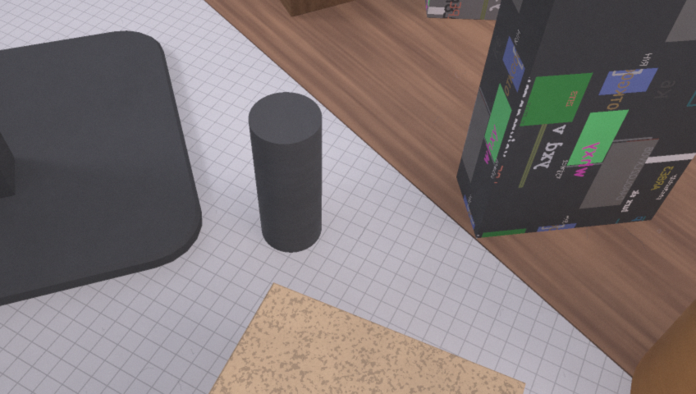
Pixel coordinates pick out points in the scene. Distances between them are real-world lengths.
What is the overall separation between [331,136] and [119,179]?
0.11 m

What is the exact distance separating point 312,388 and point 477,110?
147mm

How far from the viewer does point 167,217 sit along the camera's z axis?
0.30 metres

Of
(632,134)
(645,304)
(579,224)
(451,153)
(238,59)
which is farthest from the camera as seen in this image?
(238,59)

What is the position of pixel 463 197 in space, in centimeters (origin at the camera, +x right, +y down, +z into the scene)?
(5.8, 0.0, 32.6)

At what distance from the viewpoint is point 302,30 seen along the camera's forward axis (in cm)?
40.7

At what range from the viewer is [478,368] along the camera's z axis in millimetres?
220

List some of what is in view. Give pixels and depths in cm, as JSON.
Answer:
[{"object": "cylinder", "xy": [288, 169], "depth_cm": 25.9}]

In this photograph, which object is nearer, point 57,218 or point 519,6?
point 519,6

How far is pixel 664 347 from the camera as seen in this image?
0.24 meters

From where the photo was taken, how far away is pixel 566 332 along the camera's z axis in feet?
0.93

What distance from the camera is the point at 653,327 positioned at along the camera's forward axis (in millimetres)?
286

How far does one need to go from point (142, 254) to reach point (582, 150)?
19.6 cm

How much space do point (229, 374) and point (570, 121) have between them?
0.524 feet

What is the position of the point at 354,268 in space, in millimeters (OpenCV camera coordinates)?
(3, 33, 301)

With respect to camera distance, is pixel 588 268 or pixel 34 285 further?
pixel 588 268

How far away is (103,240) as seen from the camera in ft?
0.96

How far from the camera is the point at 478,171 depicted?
0.30m
